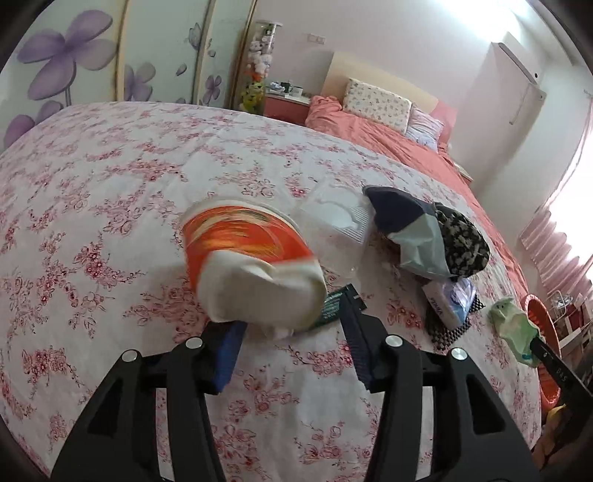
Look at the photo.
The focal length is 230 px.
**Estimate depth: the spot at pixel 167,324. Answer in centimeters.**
12 cm

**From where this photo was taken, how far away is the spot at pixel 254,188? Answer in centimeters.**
23 cm

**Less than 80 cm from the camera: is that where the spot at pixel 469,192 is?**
No

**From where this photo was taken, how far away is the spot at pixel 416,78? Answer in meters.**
1.67 m

